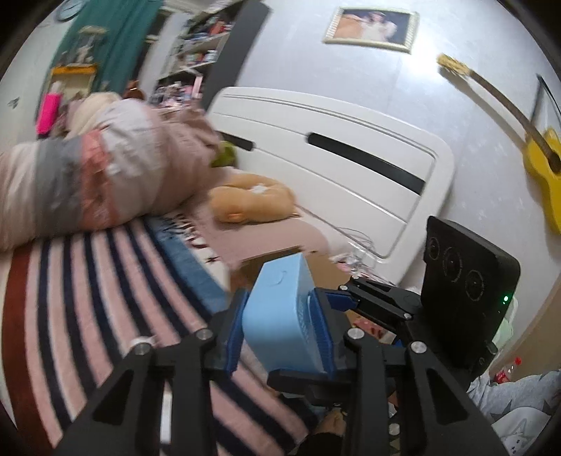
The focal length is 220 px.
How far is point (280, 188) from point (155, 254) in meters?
0.49

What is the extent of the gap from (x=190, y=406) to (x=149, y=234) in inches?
24.41

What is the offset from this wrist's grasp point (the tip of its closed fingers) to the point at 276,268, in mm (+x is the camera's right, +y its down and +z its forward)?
(-2, -15, 5)

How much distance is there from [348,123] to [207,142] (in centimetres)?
55.1

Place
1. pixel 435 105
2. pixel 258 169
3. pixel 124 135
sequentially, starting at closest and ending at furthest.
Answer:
pixel 124 135
pixel 435 105
pixel 258 169

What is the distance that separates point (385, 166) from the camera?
68.4cm

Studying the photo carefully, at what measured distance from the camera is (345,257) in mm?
697

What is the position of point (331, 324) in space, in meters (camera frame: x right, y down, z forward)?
(0.024, 0.040, 0.090)

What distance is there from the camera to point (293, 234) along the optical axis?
0.60 m

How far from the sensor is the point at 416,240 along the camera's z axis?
0.63 meters

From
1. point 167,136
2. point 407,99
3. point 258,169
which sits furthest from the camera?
point 258,169

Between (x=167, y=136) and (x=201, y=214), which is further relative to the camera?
(x=201, y=214)

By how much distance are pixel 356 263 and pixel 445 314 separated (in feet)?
2.00

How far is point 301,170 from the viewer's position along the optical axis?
888 millimetres

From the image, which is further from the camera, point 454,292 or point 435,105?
point 435,105

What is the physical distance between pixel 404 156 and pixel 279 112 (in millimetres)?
633

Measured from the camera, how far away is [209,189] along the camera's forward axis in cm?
73.0

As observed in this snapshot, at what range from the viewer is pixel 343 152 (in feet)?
2.54

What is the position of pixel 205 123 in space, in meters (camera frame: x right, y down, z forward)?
(-0.259, -0.399, 0.647)

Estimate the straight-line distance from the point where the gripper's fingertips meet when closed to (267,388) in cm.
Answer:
26.6

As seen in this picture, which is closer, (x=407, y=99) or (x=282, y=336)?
(x=282, y=336)

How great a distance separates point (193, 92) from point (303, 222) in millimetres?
1573

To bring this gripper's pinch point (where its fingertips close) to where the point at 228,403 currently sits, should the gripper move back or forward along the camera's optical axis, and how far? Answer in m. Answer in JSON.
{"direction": "forward", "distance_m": 0.111}

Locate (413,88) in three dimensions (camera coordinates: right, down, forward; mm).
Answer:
(595, -659, 641)

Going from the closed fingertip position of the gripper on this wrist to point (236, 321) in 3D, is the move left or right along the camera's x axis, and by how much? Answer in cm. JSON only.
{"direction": "left", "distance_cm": 2.0}

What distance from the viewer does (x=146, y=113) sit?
440mm

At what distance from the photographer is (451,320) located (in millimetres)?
102
